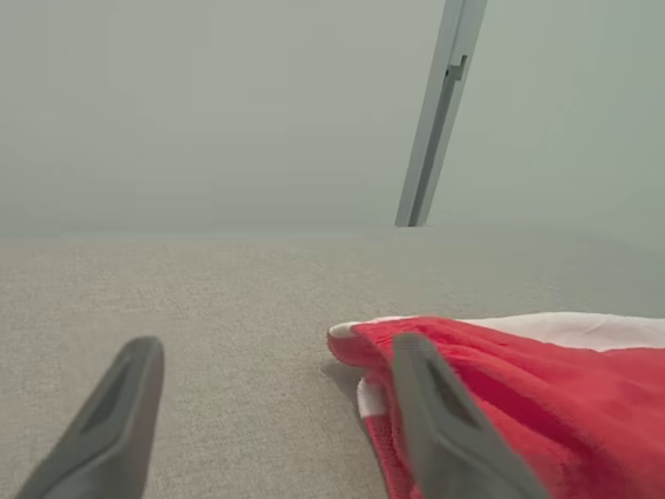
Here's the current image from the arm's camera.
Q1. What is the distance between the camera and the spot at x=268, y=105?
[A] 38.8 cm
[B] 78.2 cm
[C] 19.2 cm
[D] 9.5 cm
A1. B

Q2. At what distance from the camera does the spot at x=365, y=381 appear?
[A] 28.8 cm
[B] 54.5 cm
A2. A

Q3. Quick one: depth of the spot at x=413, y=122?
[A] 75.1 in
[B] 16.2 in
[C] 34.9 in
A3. C

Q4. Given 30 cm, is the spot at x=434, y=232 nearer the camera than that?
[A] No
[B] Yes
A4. A

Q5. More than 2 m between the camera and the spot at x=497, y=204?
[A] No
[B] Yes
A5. A

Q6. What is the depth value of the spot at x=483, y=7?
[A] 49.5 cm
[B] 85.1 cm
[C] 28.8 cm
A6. B

